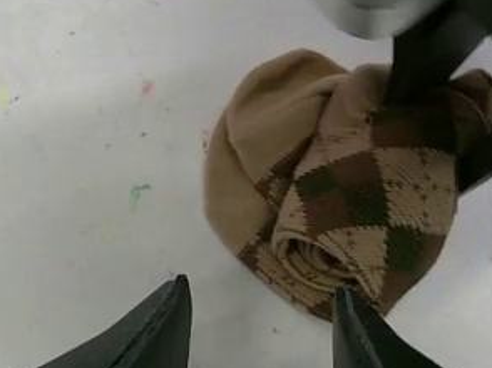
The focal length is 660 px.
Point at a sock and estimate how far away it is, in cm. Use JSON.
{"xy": [348, 193], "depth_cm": 19.0}
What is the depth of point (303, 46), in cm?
26.3
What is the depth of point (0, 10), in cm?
21.3
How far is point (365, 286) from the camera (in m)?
0.18
